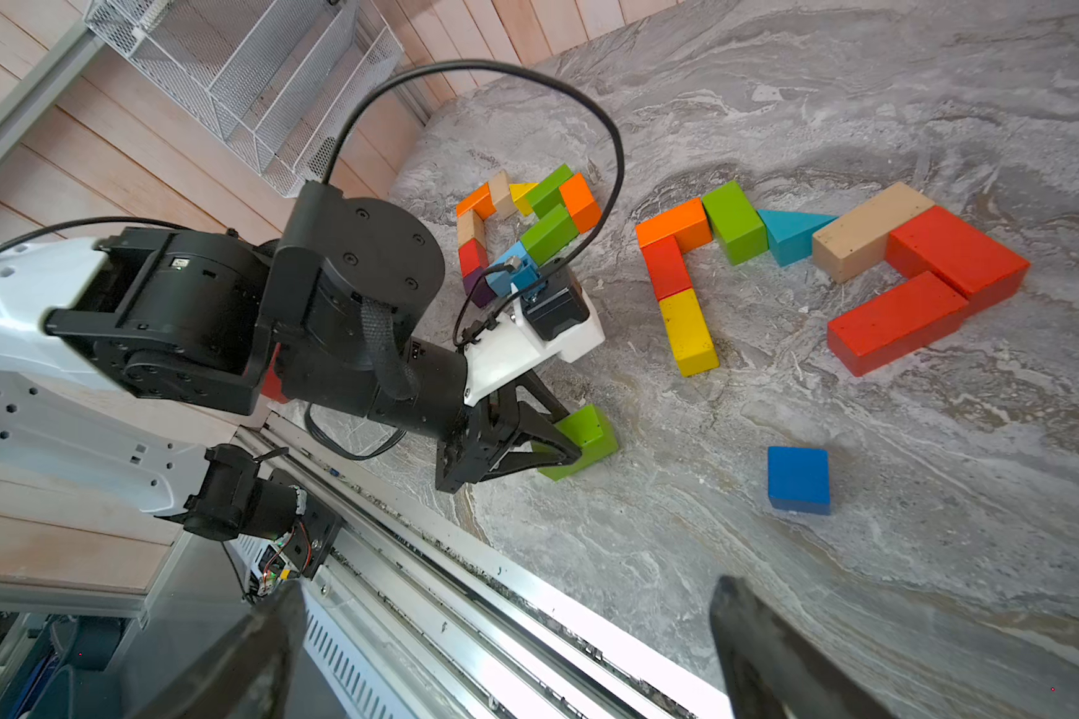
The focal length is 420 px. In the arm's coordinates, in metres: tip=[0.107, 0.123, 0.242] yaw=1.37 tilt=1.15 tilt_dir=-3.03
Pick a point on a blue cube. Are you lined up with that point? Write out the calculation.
Blue cube: pixel (797, 468)
Where the gripper would land if lowered straight down: (725, 642)
Offset right in the image: about 0.068 m
Offset up in the image: about 0.081 m
Image right, in the arm's axes = (cos(yaw), sin(yaw)) = (cos(1.37), sin(1.37)) = (0.199, 0.980)
Image up, in the arm's axes = (-sin(yaw), cos(yaw)) = (-0.980, 0.199)
Move = offset right * image right + offset up * image up = 0.068 * (0.199, 0.980) + 0.081 * (-0.980, 0.199) = (-0.066, 0.083) m
Goal = tip + move = (0.107, 0.123) + (-0.066, 0.083) = (0.041, 0.206) m
Length of the move = sqrt((-0.066)^2 + 0.083^2) = 0.106 m
Lined up (within 0.02 m)? 0.106 >= 0.02, so no
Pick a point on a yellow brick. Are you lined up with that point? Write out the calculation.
Yellow brick: pixel (694, 352)
Where the gripper would land if lowered straight down: (725, 642)
Offset right in the image: about 0.030 m (measured in the arm's xy plane; from this camera angle, the point appears left of the landing spot)
Offset up in the image: about 0.175 m
Image right, in the arm's axes = (cos(yaw), sin(yaw)) = (cos(1.37), sin(1.37)) = (0.199, 0.980)
Image up, in the arm's axes = (-sin(yaw), cos(yaw)) = (-0.980, 0.199)
Move = offset right * image right + offset up * image up = 0.030 * (0.199, 0.980) + 0.175 * (-0.980, 0.199) = (-0.166, 0.064) m
Goal = tip + move = (0.107, 0.123) + (-0.166, 0.064) = (-0.059, 0.187) m
Length of the move = sqrt((-0.166)^2 + 0.064^2) = 0.178 m
Lined up (within 0.02 m)? 0.178 >= 0.02, so no
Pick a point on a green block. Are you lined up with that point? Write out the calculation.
Green block: pixel (739, 230)
Where the gripper would land if lowered straight down: (725, 642)
Offset right in the image: about 0.088 m
Offset up in the image: about 0.266 m
Image right, in the arm's axes = (cos(yaw), sin(yaw)) = (cos(1.37), sin(1.37)) = (0.199, 0.980)
Image up, in the arm's axes = (-sin(yaw), cos(yaw)) = (-0.980, 0.199)
Move = offset right * image right + offset up * image up = 0.088 * (0.199, 0.980) + 0.266 * (-0.980, 0.199) = (-0.243, 0.139) m
Goal = tip + move = (0.107, 0.123) + (-0.243, 0.139) = (-0.136, 0.262) m
Length of the move = sqrt((-0.243)^2 + 0.139^2) = 0.280 m
Lined up (within 0.02 m)? 0.280 >= 0.02, so no
